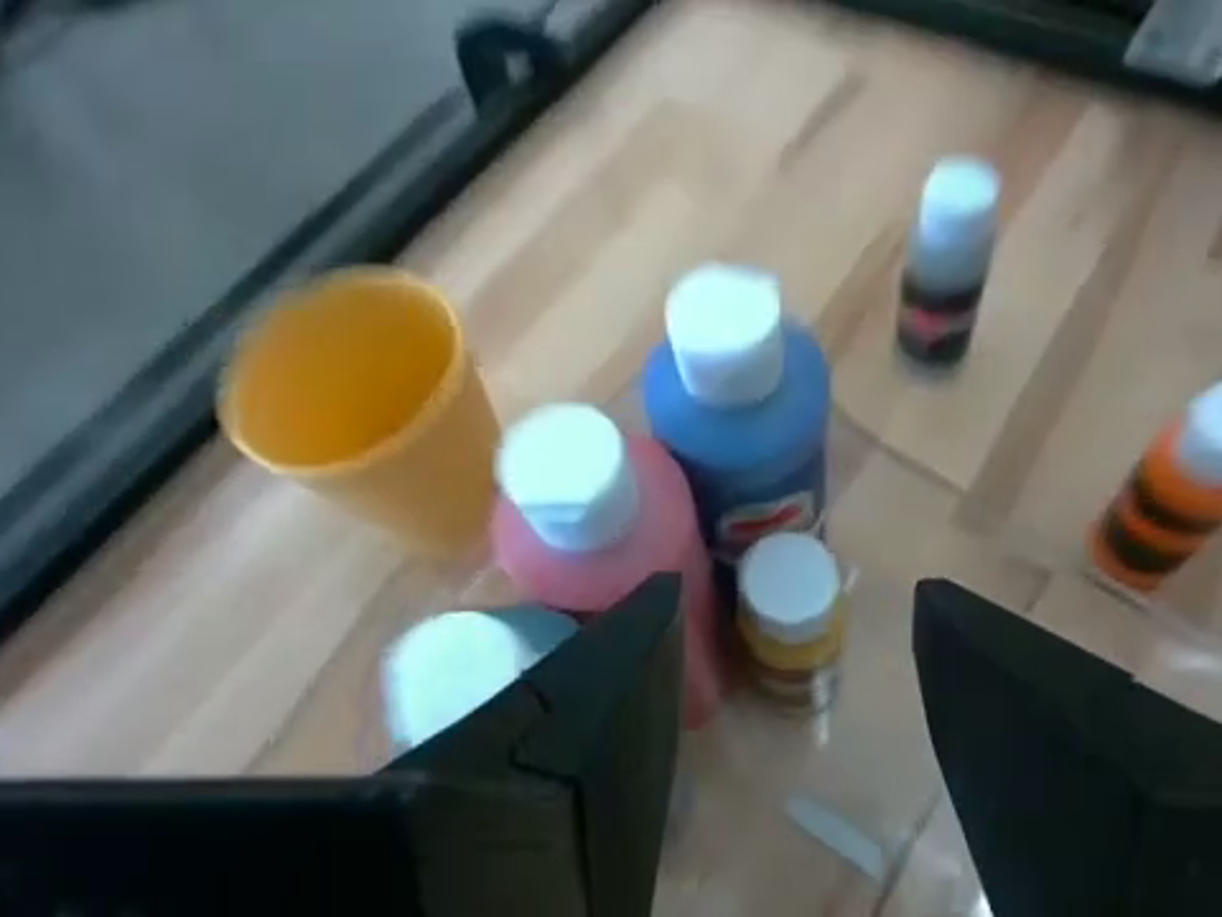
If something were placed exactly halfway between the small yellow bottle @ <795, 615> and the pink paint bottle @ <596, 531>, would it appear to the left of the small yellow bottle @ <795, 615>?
Yes
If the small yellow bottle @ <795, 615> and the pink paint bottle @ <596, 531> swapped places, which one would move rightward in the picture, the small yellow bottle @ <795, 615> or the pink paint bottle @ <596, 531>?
The pink paint bottle
